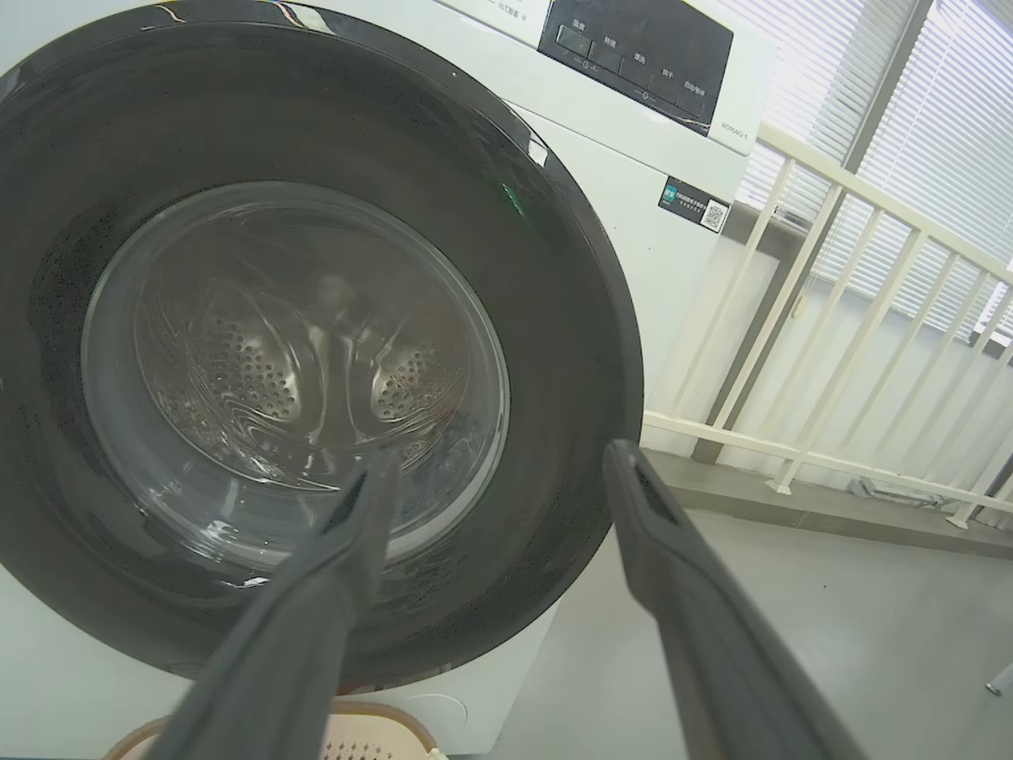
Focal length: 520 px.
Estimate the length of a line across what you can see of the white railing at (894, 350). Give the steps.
True span ≈ 91.8 cm
Edge pixels: (834, 471), (953, 234)
Apparent span = √((953 - 834)² + (471 - 234)²) = 265 px
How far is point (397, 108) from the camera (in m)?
0.29
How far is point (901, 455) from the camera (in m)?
2.09
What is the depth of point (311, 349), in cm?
43.3
